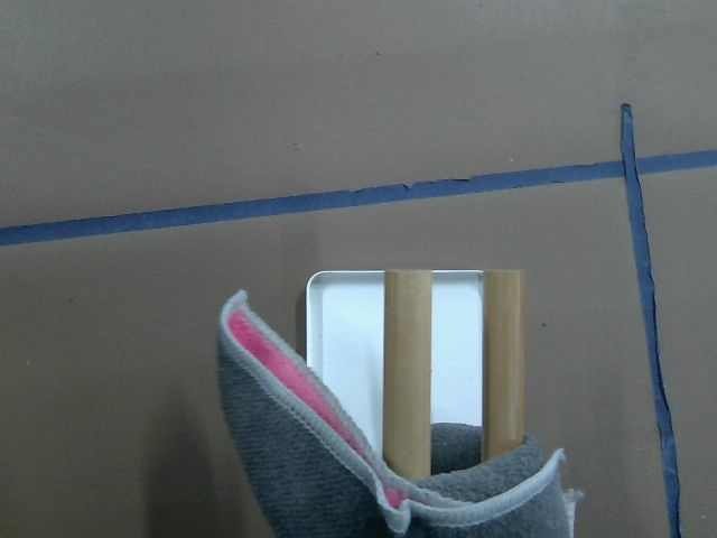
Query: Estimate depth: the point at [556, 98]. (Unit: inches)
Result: 12.2in
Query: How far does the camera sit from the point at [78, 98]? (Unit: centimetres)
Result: 29.1cm
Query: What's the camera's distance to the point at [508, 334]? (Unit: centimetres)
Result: 18.9cm
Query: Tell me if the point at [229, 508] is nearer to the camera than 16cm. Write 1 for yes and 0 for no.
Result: 0
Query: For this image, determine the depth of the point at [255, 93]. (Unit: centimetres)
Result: 29.7cm
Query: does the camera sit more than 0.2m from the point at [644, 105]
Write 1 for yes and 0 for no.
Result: 1
